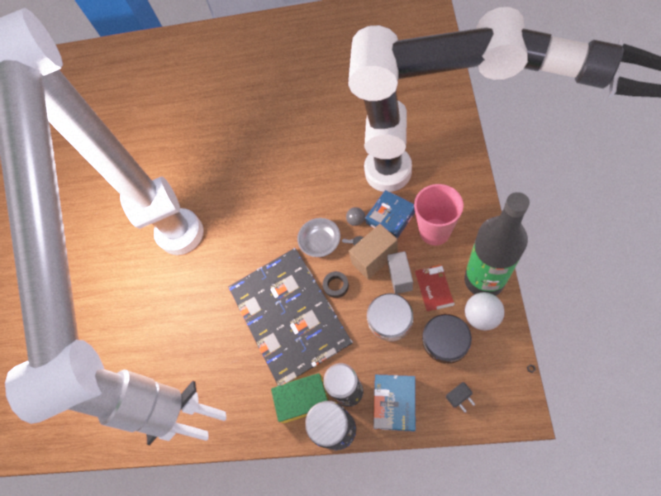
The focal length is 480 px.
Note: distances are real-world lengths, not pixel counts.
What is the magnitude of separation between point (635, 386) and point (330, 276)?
40.71 inches

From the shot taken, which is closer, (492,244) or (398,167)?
(492,244)

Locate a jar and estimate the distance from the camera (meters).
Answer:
(330, 426), 0.724 meters

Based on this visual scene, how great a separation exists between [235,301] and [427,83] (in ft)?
2.201

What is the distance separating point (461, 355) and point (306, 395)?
0.280 meters

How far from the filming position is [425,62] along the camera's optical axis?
75.5 cm

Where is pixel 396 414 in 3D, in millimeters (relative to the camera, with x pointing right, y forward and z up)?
(111, 818, -282)

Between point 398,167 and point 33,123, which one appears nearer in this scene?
point 33,123

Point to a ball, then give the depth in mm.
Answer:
(484, 311), 834 mm

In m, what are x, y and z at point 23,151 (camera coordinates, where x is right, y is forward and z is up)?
(-0.372, 0.584, 0.117)

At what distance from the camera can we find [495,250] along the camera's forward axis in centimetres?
73.4

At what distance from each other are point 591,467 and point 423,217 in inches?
36.07

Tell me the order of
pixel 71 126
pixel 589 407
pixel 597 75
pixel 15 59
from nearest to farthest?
pixel 15 59 < pixel 71 126 < pixel 597 75 < pixel 589 407

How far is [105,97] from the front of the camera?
1265 millimetres

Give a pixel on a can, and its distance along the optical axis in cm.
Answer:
(390,317), 88.4 cm

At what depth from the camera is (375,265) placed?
0.927 meters

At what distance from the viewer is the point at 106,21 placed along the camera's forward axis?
1538 millimetres

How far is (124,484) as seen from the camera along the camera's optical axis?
1.469 metres

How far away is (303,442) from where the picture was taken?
0.849 m

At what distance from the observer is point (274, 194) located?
106.9cm
